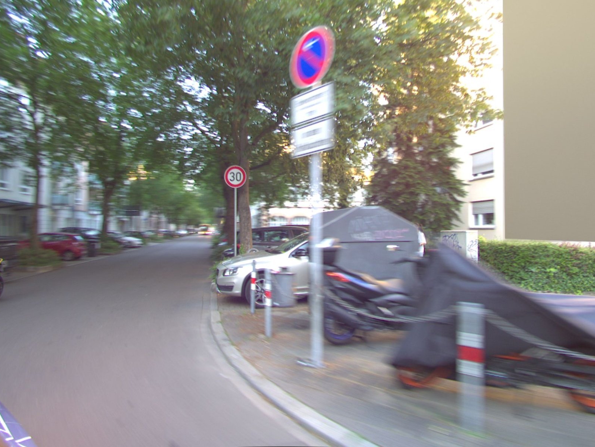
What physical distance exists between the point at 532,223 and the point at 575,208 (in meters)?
2.49

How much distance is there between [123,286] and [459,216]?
1721cm

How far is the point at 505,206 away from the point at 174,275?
662 inches

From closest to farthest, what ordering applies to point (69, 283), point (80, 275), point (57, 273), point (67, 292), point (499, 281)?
1. point (499, 281)
2. point (67, 292)
3. point (69, 283)
4. point (80, 275)
5. point (57, 273)

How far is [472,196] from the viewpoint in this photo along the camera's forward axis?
2219 centimetres

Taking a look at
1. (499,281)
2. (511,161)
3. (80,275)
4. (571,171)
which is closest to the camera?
(499,281)

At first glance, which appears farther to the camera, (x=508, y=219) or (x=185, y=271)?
(x=508, y=219)

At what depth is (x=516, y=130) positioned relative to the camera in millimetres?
18972

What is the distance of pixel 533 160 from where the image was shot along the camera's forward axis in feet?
61.4

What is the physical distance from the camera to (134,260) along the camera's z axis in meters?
21.2

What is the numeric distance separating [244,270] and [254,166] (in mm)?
14964

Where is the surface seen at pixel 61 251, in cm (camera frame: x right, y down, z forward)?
(-1263, 147, 1947)

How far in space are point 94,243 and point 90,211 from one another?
68.9ft

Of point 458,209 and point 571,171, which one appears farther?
point 458,209

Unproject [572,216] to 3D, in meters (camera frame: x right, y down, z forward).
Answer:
(11.70, -0.31, 16.15)

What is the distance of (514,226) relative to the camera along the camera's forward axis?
1919 centimetres

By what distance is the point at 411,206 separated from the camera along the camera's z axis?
62.1 feet

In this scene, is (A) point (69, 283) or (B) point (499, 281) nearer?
(B) point (499, 281)

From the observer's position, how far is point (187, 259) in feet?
70.5

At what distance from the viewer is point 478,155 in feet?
71.8

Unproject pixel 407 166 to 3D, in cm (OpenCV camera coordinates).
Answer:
(579, -291, 1972)

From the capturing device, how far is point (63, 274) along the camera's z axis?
14474mm

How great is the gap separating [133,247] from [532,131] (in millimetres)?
30622
